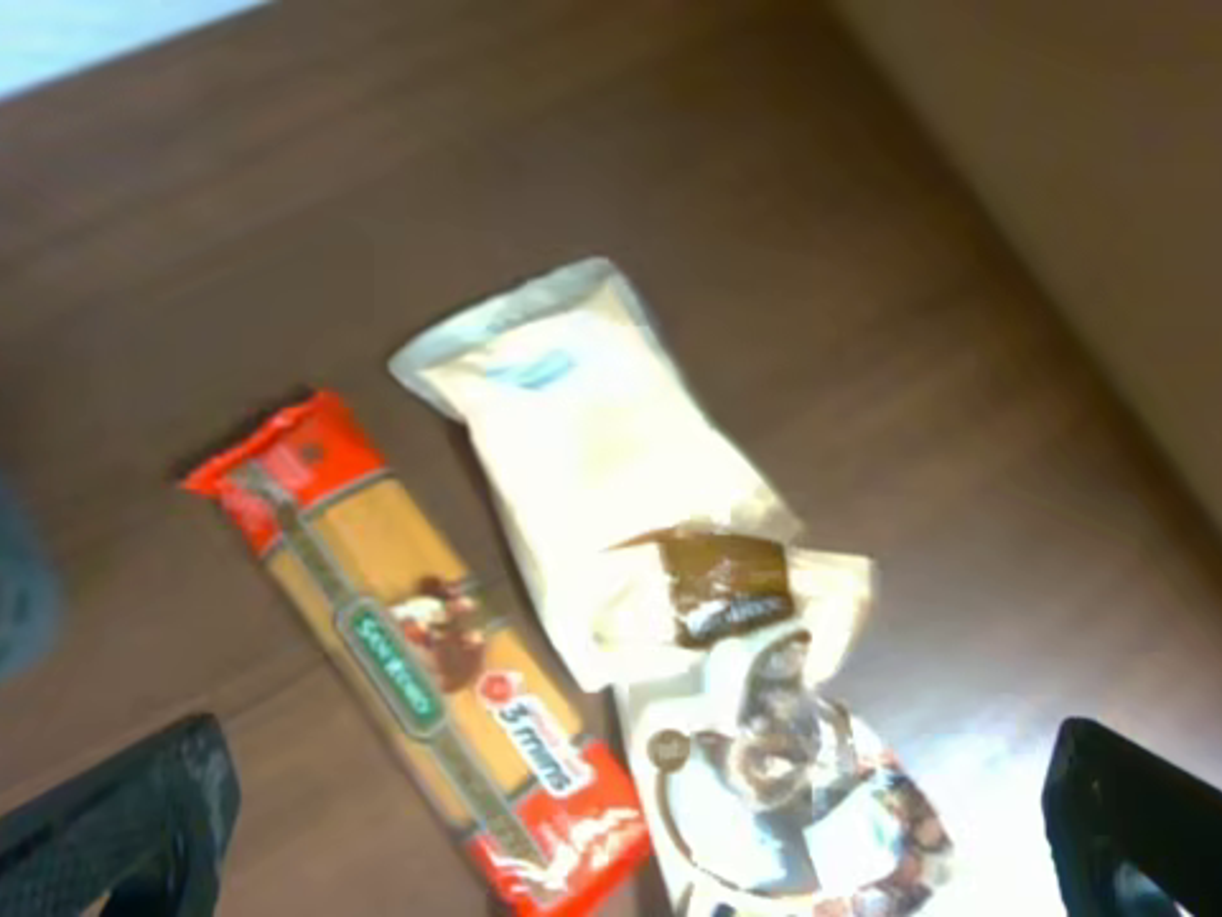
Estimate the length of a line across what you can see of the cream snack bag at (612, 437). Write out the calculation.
Actual size ≈ 13.3 cm
Endpoints: (502, 517), (684, 387)
Size in the image = √((684 − 502)² + (517 − 387)²) = 224 px
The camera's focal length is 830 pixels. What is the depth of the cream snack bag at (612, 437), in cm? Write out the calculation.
Depth = focal length × actual size / size in the image = 830 × 13.3 / 224 = 49.3 cm
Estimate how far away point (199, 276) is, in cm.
50.0
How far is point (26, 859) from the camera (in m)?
0.064
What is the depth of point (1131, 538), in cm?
53.7
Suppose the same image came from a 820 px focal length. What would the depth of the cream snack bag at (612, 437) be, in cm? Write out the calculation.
Depth = focal length × actual size / size in the image = 820 × 13.3 / 224 = 48.7 cm
